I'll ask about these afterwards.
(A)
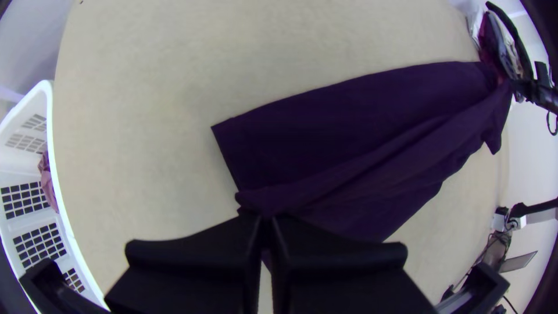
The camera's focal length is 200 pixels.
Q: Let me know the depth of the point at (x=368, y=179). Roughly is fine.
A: The depth is 7 in.
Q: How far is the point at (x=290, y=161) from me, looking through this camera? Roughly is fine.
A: Its depth is about 7 in.
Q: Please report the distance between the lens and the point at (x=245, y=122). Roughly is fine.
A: Estimated at 7 in.
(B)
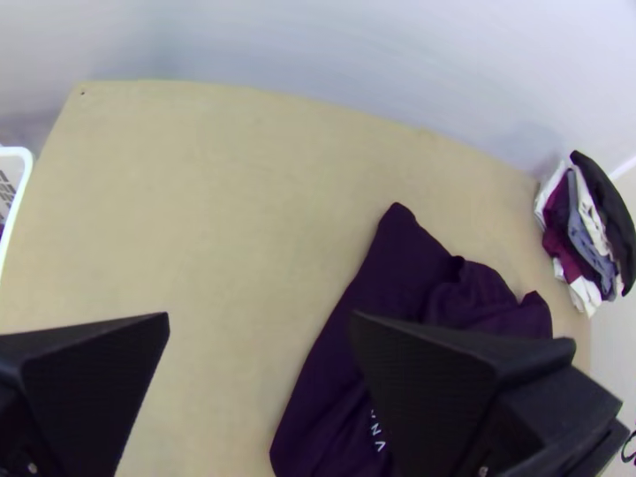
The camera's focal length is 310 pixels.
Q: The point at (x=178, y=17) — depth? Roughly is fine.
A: The camera is 13 in from the point at (x=178, y=17).
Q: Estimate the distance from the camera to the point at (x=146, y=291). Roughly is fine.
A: Close to 11 in.
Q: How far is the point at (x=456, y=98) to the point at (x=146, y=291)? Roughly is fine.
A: About 24 in, straight-line.
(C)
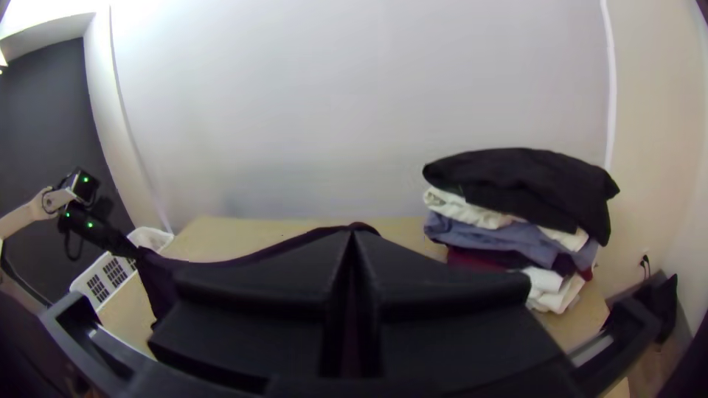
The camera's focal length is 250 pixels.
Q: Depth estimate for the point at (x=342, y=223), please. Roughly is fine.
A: It's about 27 in away.
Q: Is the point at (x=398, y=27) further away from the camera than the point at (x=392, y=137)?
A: no
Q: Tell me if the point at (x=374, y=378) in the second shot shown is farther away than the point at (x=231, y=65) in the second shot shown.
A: no
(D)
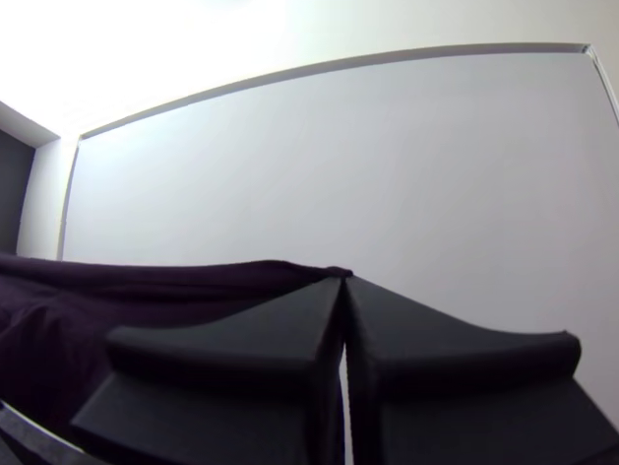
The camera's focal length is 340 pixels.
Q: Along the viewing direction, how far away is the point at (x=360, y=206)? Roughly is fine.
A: Depth: 29 in.
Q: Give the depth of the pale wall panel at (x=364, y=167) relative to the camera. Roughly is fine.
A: Approximately 29 in.
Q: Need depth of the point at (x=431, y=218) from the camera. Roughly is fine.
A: Approximately 27 in.
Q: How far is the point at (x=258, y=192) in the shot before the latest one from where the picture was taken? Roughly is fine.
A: Estimated at 33 in.
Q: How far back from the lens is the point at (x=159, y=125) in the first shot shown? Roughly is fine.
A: Maybe 6 in.
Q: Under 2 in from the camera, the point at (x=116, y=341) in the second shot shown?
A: no
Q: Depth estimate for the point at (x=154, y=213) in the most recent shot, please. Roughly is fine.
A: It's roughly 36 in from the lens.
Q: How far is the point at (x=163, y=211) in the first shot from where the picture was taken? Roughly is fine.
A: Somewhere near 6 in.
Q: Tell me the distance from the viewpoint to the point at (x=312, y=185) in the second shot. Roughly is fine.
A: Somewhere near 15 in.
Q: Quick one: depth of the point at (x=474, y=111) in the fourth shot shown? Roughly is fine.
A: Maybe 27 in.
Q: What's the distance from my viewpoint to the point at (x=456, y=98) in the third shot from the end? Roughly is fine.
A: I'd estimate 20 in.
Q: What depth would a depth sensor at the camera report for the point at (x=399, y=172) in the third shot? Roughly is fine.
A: Somewhere near 27 in.
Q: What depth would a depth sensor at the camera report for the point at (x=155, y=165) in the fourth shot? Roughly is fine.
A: That's 37 in.
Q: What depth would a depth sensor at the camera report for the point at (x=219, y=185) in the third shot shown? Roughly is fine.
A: Its depth is about 34 in.
